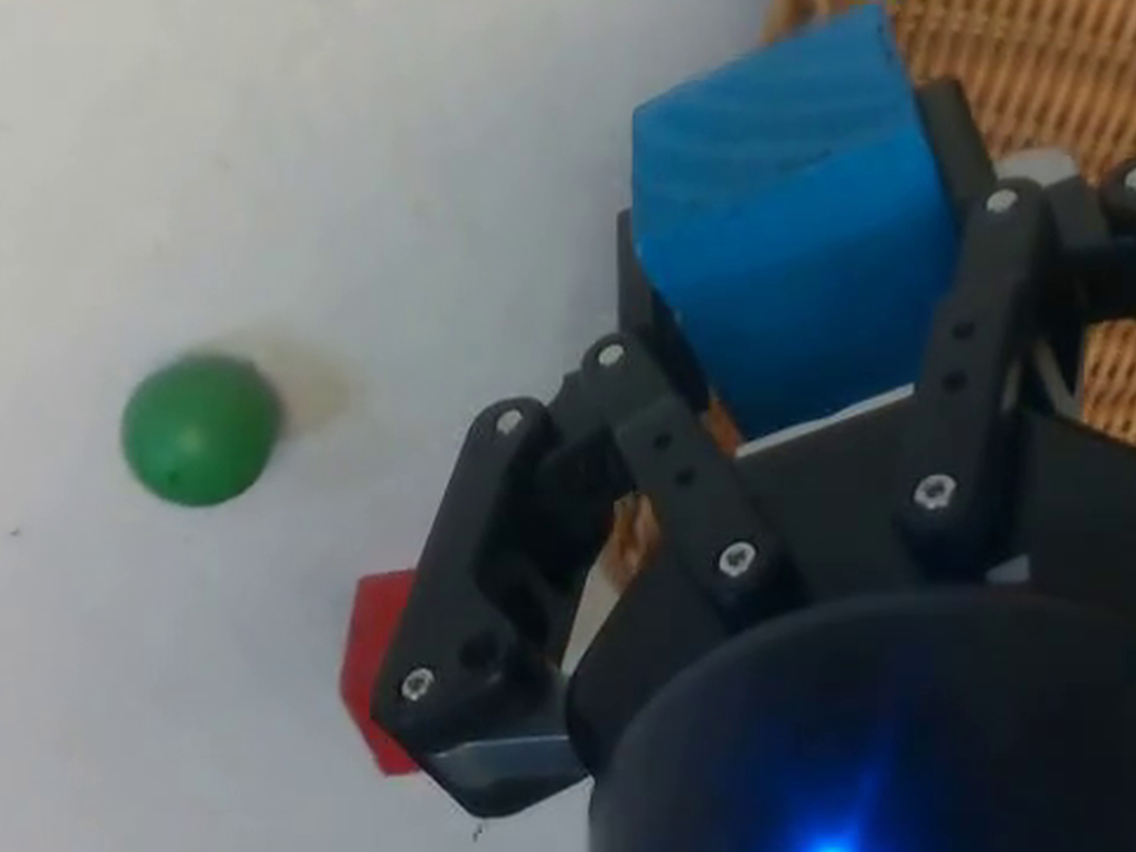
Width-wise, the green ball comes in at 4.3 cm.
